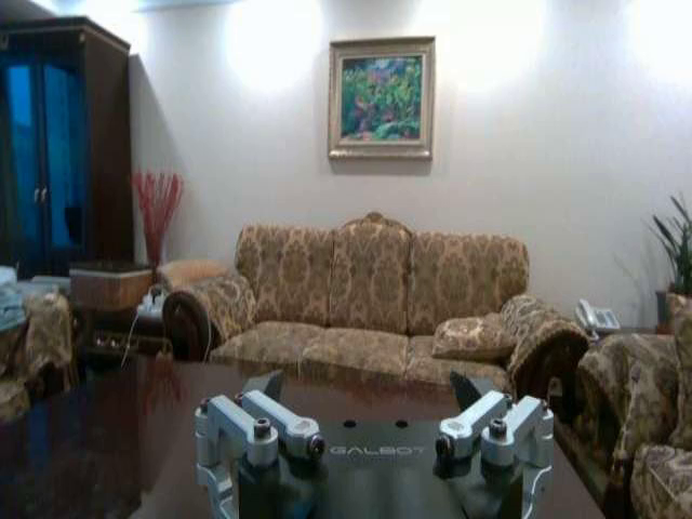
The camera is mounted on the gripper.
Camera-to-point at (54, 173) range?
2.73 m
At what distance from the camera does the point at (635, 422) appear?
1.26 m
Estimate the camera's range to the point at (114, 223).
2.89 m
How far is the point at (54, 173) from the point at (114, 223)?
0.48 m
